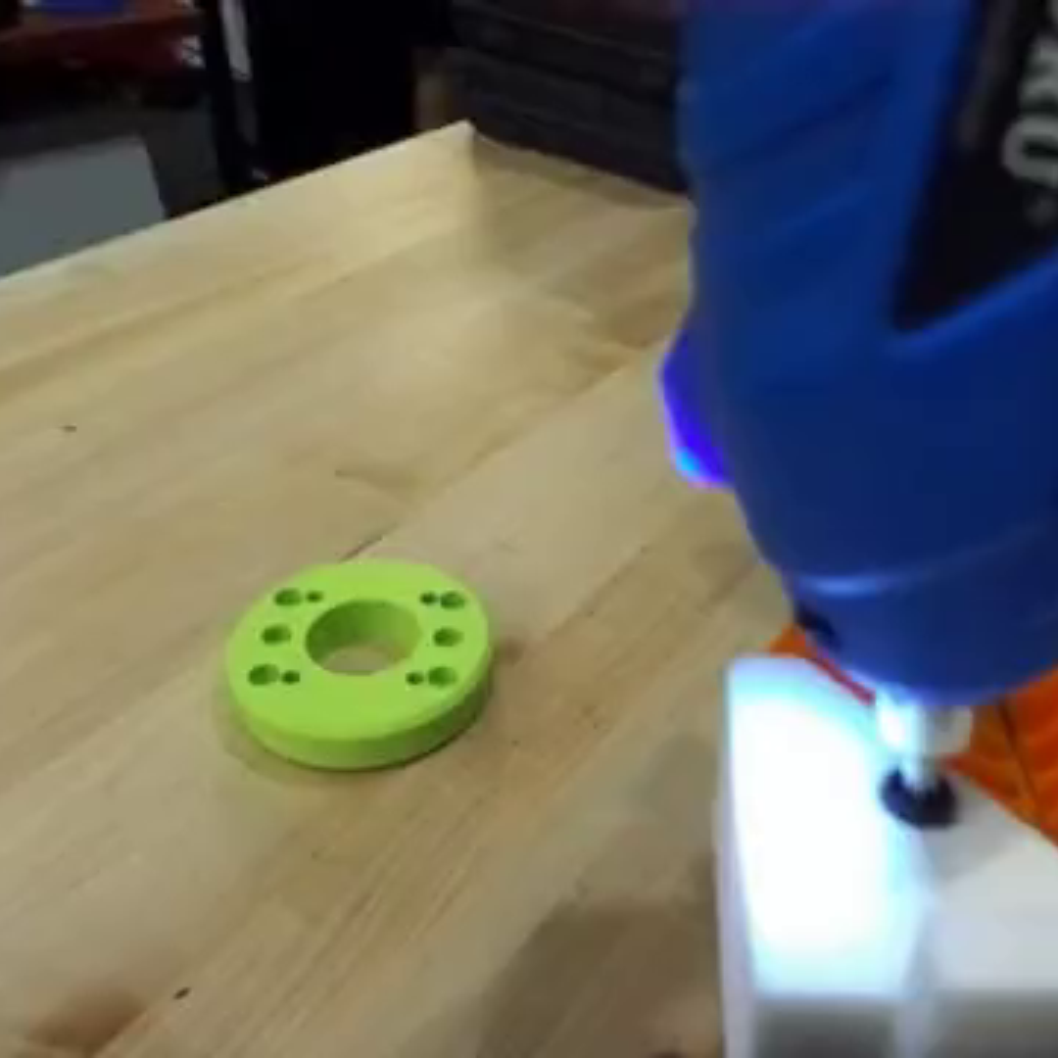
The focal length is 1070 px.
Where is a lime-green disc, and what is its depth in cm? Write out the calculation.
Location: (357, 656)
Opposite edges: (227, 665), (489, 665)
Apparent size = 489 − 227 = 262 px
True size ≈ 8.6 cm
Distance = focal length × true size / apparent size = 1070 × 8.6 / 262 = 35.1 cm
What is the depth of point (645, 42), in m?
0.724
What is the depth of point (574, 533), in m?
0.459
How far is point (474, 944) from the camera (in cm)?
30.7
